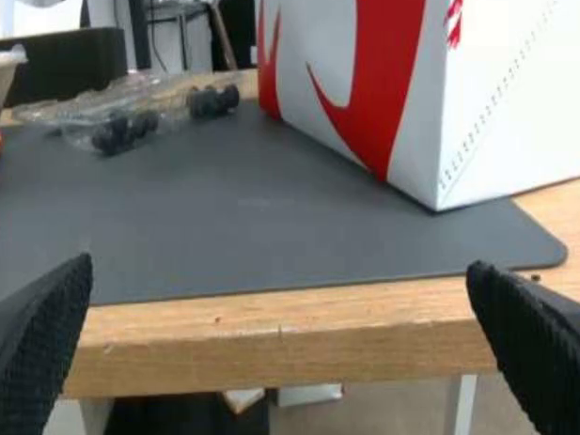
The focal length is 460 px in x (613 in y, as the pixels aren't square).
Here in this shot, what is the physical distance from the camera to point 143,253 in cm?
24.9

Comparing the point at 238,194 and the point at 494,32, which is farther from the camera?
the point at 238,194

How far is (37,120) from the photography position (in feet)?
1.585

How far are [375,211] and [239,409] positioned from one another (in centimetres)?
101.4

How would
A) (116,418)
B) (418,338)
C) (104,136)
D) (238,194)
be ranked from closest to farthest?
(418,338), (238,194), (104,136), (116,418)

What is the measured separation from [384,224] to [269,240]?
0.209ft

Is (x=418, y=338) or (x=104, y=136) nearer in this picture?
(x=418, y=338)

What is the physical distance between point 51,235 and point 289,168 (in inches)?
6.67

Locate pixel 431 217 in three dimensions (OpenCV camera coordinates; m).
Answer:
(0.078, 0.000, 0.265)

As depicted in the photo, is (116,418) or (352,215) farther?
(116,418)

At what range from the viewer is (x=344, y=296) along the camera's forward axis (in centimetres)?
20.8

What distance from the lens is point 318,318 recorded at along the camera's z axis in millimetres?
195

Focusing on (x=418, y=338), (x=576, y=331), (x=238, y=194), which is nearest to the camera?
(x=576, y=331)

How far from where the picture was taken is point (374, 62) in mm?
291

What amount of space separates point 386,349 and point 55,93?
2.260ft

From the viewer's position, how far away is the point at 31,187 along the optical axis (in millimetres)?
352

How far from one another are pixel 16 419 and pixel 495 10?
0.253m

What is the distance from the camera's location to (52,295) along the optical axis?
0.091 metres

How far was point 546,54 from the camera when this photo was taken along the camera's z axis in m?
0.270

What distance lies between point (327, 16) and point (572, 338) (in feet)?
0.890

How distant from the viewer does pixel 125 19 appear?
1217mm

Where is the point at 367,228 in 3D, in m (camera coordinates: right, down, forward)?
(0.041, 0.005, 0.257)

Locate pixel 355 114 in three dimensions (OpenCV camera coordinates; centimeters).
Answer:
(4.3, -5.2, 32.0)
